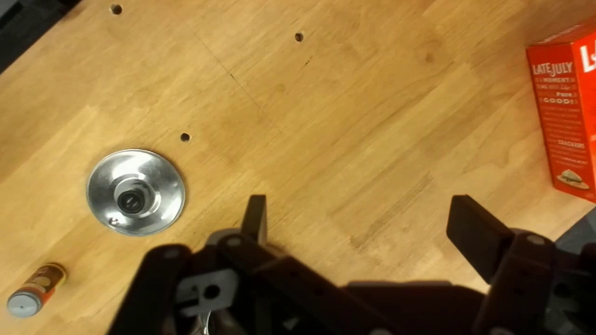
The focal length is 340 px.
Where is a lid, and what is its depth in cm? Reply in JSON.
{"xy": [160, 186], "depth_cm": 35.6}
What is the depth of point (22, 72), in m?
0.318
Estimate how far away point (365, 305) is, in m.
0.077
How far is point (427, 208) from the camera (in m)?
0.435
